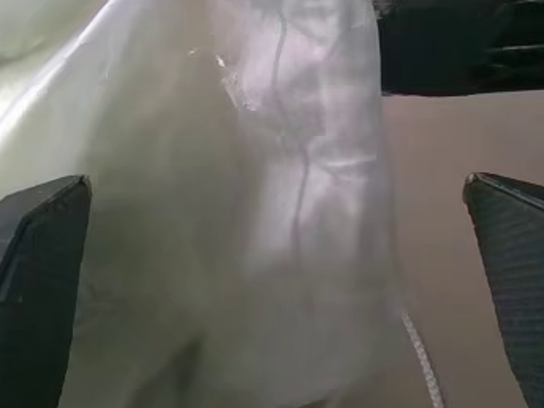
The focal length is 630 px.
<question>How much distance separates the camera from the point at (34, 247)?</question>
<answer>7.3 centimeters</answer>
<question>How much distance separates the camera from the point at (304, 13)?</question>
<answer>10.5 centimeters</answer>
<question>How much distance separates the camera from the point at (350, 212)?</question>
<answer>11.2 centimeters</answer>
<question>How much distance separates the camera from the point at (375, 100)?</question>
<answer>10.7 centimeters</answer>
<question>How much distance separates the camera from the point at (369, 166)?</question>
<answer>10.9 centimeters</answer>
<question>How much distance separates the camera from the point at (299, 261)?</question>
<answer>11.7 centimeters</answer>
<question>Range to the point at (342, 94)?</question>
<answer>10.5 centimeters</answer>
